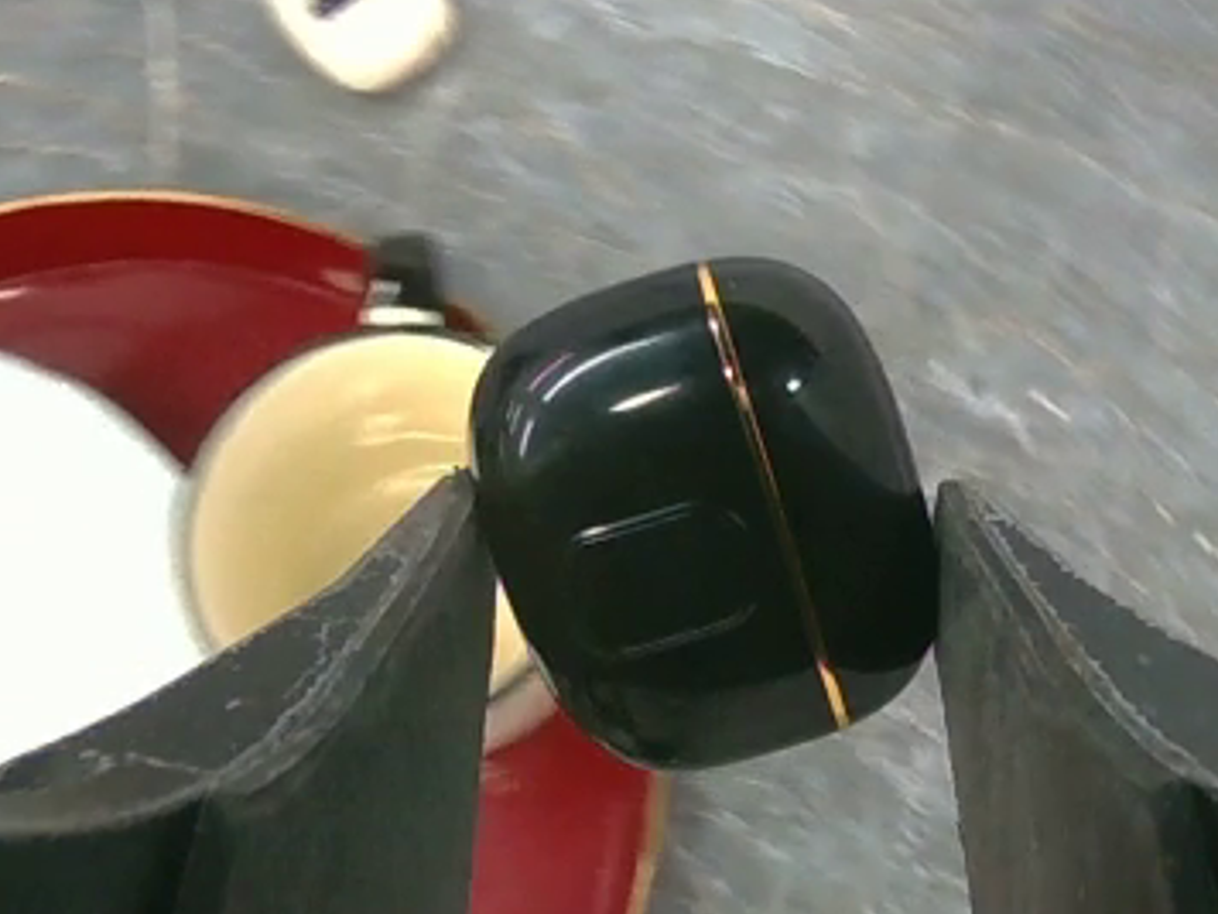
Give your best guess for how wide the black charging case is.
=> 1.7 in
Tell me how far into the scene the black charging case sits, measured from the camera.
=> 5.1 in
